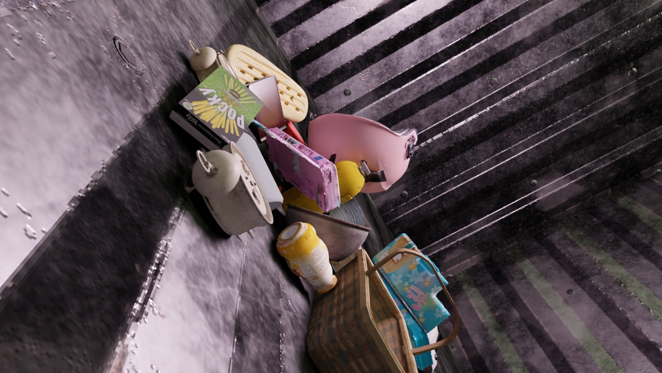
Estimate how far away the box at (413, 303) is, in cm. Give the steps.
Edges: (385, 246), (435, 365)
Actual size ≈ 24.8 cm
Apparent size = √((435 - 385)² + (365 - 246)²) = 129 px
Focal length ≈ 470 px
Depth = focal length × actual size / apparent size = 470 × 24.8 / 129 = 90.4 cm
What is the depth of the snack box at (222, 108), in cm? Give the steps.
Edges: (240, 81), (194, 137)
Actual size ≈ 9.5 cm
Apparent size = √((240 - 194)² + (137 - 81)²) = 72 px
Depth = focal length × actual size / apparent size = 470 × 9.5 / 72 = 62.0 cm
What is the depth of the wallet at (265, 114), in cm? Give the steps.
Edges: (250, 82), (265, 139)
Actual size ≈ 11.7 cm
Apparent size = √((265 - 250)² + (139 - 82)²) = 59 px
Depth = focal length × actual size / apparent size = 470 × 11.7 / 59 = 93.2 cm
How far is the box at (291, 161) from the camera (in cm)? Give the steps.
Edges: (253, 122), (340, 199)
Actual size ≈ 19.6 cm
Apparent size = √((340 - 253)² + (199 - 122)²) = 116 px
Depth = focal length × actual size / apparent size = 470 × 19.6 / 116 = 79.4 cm
